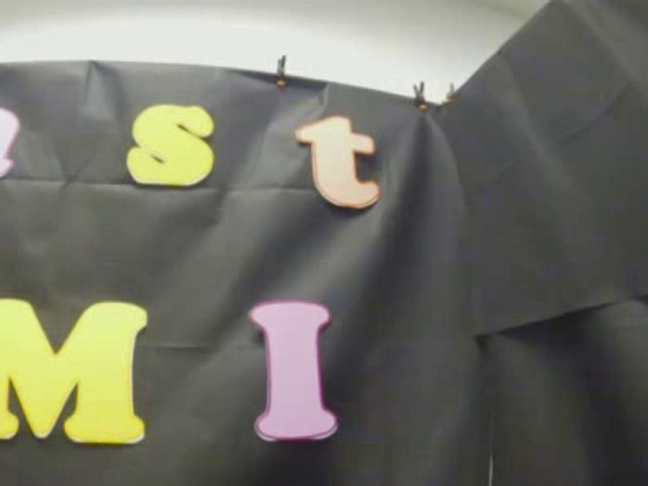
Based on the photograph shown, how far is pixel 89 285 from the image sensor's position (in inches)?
39.62

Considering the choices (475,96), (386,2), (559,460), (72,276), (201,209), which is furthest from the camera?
(386,2)

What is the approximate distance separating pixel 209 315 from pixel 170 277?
0.425 feet

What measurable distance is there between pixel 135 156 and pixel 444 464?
42.73 inches

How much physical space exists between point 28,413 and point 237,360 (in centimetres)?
44.6

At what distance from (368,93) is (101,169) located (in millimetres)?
846

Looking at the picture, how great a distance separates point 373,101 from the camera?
61.05 inches

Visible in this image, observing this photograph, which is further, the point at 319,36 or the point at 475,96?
the point at 319,36

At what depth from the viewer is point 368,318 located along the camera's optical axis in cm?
116.8

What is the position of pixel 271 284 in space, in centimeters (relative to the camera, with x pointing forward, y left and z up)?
(114.4, 11.6, -10.3)

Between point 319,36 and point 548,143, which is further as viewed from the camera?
point 319,36

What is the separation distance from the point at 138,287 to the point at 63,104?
2.054ft

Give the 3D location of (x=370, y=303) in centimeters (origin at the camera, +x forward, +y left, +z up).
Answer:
(118.1, -10.6, -15.3)

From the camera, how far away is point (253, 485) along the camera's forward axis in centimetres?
91.4

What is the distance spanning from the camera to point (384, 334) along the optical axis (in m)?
1.18

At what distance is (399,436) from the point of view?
1066 millimetres

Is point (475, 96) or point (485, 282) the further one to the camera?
point (475, 96)

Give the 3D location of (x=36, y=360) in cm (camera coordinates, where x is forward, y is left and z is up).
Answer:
(88.5, 56.4, -24.6)

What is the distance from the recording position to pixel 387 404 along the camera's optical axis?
109.7 centimetres

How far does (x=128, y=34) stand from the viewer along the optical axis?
196.9 cm

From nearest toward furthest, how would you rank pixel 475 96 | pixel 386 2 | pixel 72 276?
pixel 72 276, pixel 475 96, pixel 386 2

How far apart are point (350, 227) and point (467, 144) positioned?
458 millimetres

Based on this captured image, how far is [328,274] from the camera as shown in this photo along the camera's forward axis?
3.896ft
